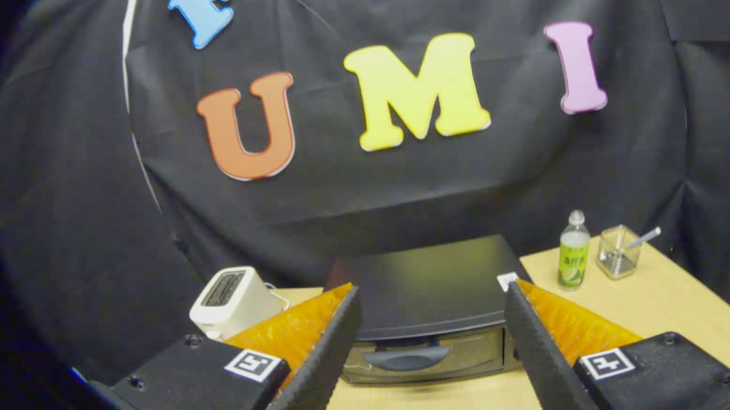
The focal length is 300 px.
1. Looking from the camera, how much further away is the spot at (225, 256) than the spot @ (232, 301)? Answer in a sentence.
Compared with the spot @ (232, 301), the spot at (225, 256) is farther from the lens by 14.4 inches.
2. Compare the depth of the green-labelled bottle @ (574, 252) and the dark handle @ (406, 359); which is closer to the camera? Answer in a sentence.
In this photo, of the green-labelled bottle @ (574, 252) and the dark handle @ (406, 359), the one closer to the camera is the dark handle.
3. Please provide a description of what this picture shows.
Two gripper fingers with orange inner parts extend toward a black appliance on a light wooden table, with a white device to the left, a bottle and a clear square container to the right, and colourful letters on a dark backdrop behind.
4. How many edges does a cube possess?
A cube possesses twelve edges.
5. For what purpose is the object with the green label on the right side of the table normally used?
It is normally used for holding a drink.
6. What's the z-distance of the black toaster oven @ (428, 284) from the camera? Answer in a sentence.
In this image, the depth of the black toaster oven @ (428, 284) is roughly 17.9 inches.
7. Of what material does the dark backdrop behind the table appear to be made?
It appears to be made of fabric.
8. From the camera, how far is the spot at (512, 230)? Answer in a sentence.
In camera coordinates, the spot at (512, 230) has a depth of 31.4 inches.
